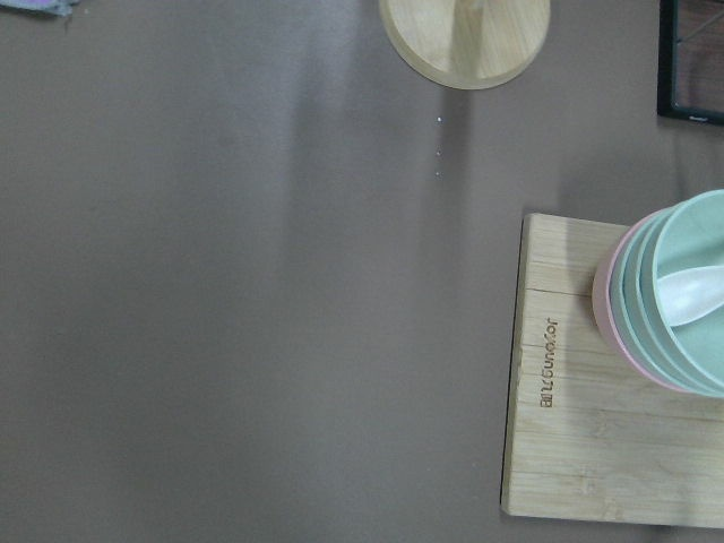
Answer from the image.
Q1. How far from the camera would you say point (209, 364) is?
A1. About 39 cm.

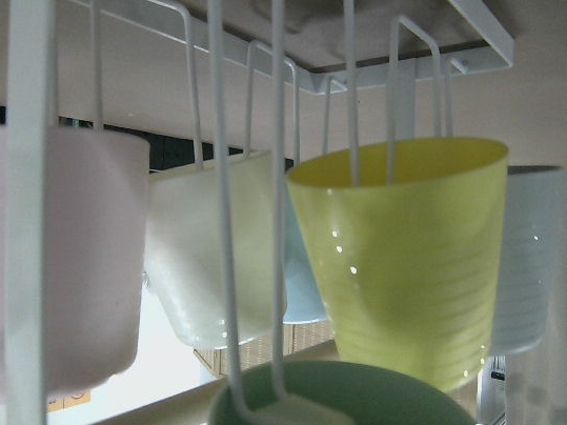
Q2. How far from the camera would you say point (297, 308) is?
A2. About 28 cm.

